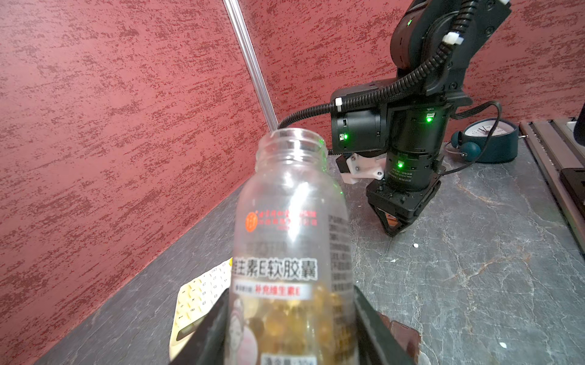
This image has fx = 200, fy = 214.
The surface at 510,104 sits 47.9 centimeters from the camera.
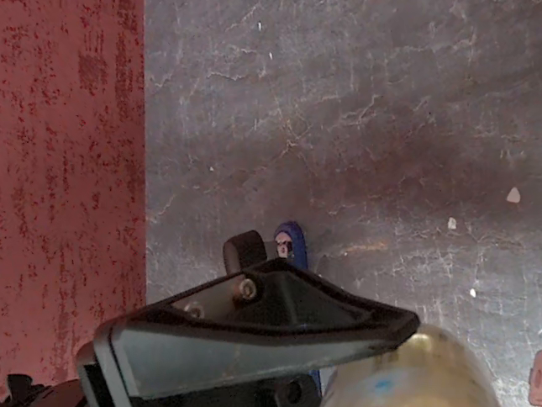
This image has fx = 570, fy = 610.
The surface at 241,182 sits 55.7 centimeters from the camera.
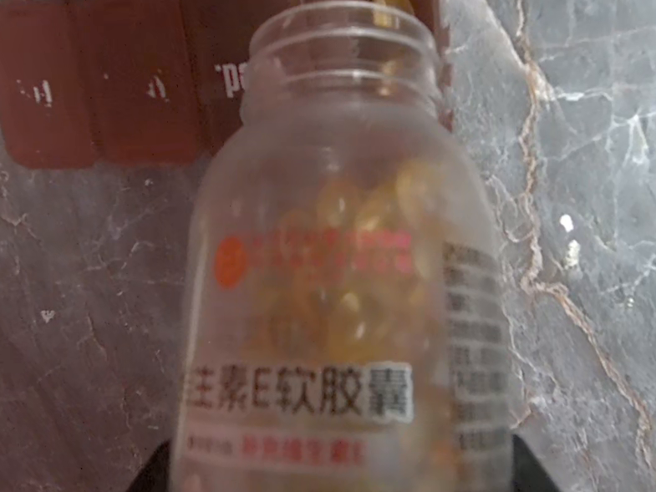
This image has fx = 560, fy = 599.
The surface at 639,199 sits 13.4 centimeters from the camera.
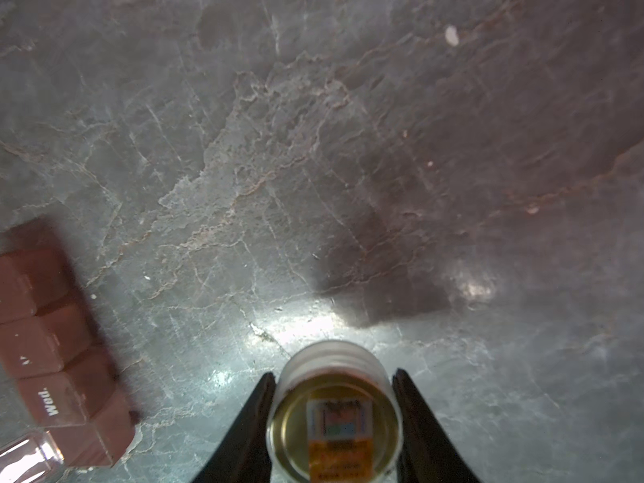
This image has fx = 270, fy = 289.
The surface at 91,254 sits 14.6 centimeters from the camera.
